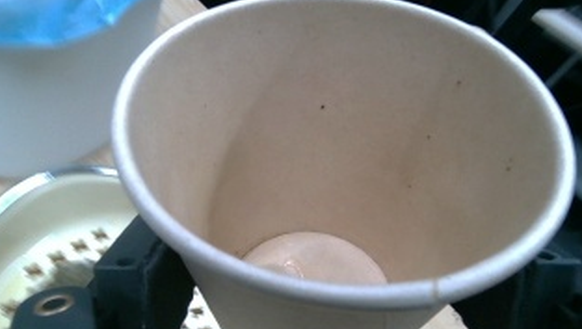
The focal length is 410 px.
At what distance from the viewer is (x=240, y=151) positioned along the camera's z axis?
0.369 feet

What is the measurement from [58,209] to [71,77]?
129 millimetres

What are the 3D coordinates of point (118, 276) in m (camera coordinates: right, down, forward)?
(-0.029, 0.018, 0.065)

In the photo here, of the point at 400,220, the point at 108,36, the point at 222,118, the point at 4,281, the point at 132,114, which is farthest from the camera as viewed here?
the point at 108,36

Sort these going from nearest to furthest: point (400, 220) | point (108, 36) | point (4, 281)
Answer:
point (400, 220) < point (4, 281) < point (108, 36)

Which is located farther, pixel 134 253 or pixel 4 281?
pixel 4 281

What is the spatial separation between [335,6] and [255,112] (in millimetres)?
32

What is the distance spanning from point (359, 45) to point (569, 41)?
4.927 feet

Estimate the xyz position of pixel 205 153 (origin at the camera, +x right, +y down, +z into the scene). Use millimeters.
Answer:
(-20, -3, 97)

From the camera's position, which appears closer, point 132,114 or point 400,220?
point 132,114

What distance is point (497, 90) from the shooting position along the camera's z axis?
78mm

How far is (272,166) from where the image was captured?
128 millimetres

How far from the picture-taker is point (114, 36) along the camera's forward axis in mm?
288

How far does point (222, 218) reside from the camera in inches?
4.85

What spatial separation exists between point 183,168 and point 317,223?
0.079m

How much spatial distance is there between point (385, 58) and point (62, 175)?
0.161 metres

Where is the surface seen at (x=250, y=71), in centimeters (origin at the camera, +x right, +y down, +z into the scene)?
(-1.0, -2.1, 9.4)

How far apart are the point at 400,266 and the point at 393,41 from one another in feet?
0.237

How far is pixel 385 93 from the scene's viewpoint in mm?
99

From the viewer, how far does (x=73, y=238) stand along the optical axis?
0.628 feet

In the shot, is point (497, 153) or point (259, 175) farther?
point (259, 175)

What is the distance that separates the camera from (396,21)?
0.291 ft

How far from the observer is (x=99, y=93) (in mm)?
309
